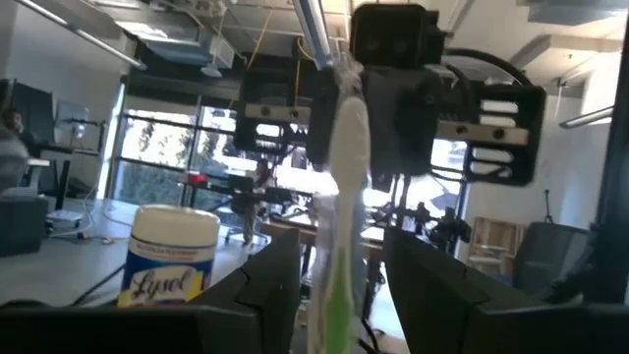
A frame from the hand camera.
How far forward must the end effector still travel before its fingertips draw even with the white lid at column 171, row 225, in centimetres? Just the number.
24
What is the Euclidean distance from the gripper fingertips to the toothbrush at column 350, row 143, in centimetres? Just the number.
3
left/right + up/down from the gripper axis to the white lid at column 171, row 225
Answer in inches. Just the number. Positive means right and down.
[-7, 5]
